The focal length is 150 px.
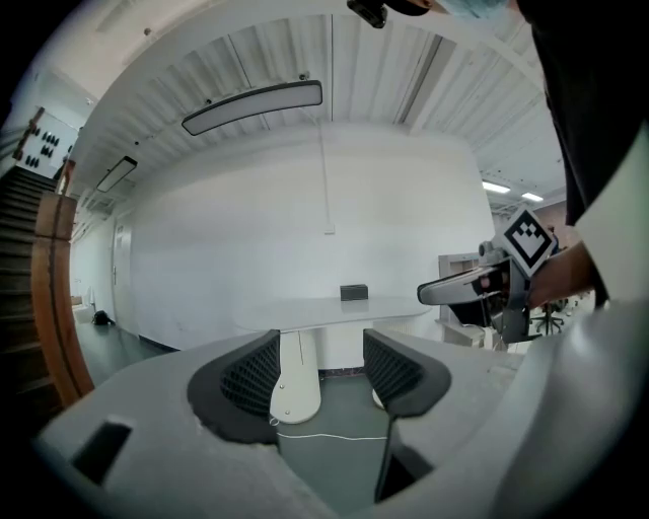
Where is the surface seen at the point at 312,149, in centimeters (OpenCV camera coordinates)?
(-13.6, -113.9, 140.2)

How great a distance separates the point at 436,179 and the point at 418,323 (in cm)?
153.2

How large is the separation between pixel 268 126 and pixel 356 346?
8.274ft

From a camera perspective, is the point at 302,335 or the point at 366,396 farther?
the point at 366,396

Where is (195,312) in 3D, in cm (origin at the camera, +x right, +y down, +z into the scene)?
(-141.9, 59.5, 131.4)

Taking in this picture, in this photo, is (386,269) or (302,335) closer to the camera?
(302,335)

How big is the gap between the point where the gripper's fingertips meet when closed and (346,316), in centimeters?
74.2

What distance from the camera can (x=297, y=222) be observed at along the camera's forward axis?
1.352 m

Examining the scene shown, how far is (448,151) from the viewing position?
1.383 metres

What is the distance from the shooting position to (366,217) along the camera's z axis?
4.414 feet

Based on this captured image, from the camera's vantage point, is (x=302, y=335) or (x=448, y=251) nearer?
(x=302, y=335)

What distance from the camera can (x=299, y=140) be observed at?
1.414 metres

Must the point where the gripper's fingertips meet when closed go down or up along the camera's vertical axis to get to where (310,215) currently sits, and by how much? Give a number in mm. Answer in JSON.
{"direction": "up", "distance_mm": 442}

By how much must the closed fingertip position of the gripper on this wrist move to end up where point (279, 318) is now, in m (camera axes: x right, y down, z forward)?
(-0.272, 0.292, 0.706)

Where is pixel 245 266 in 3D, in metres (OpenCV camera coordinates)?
(-0.747, 0.074, 1.333)

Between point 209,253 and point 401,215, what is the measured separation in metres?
1.942

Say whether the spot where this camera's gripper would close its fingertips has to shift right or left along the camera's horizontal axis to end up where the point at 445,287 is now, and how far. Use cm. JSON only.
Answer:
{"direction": "right", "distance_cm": 12.9}

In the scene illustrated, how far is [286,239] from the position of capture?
1.343m

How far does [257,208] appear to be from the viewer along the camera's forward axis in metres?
1.368

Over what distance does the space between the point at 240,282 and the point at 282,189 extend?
0.977 metres

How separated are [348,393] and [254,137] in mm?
2857

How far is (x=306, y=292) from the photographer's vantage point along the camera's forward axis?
131.0 centimetres

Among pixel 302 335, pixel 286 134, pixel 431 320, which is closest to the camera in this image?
pixel 302 335

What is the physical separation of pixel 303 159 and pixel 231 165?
836 millimetres

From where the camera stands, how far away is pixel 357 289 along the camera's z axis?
1144 millimetres

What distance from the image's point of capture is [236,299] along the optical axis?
1.315 meters

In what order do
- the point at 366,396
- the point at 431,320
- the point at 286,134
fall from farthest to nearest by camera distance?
the point at 286,134
the point at 431,320
the point at 366,396
